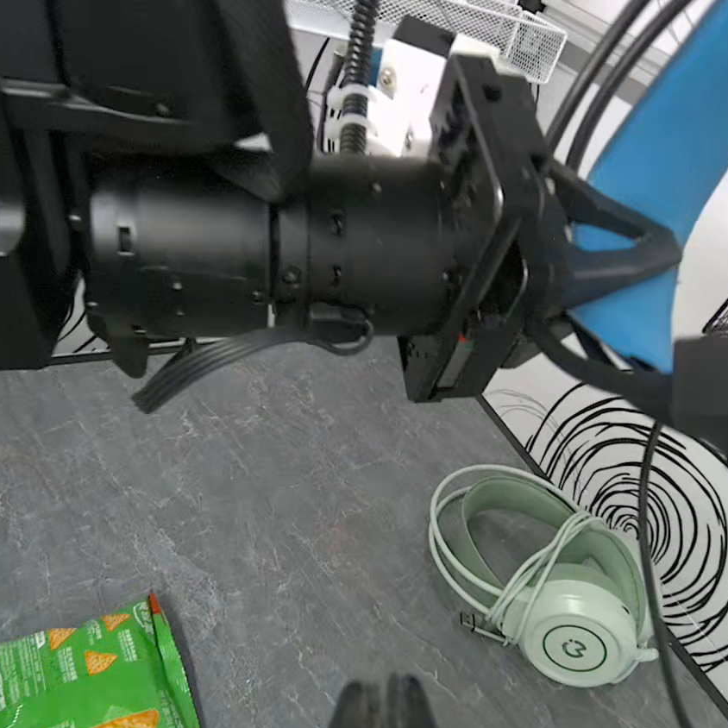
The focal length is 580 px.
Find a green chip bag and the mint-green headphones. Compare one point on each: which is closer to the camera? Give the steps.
Green chip bag: at (65, 712), depth ≈ 35.6 cm
Mint-green headphones: at (571, 607), depth ≈ 47.6 cm
Compare the depths: 35.6 < 47.6
Closer: green chip bag
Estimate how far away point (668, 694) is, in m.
0.557
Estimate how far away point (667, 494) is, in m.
0.647
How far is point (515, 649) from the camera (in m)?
0.538
